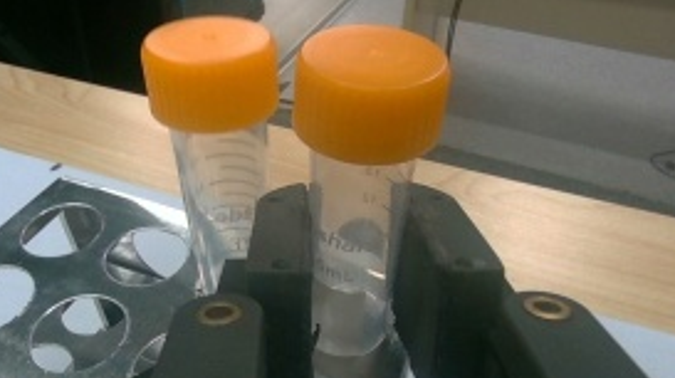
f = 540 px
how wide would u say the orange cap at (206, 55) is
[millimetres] 20 millimetres.
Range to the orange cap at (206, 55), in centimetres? 7.8 centimetres.
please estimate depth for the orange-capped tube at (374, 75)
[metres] 0.059 metres.
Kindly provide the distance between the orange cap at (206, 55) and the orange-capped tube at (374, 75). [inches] 1.2 inches.
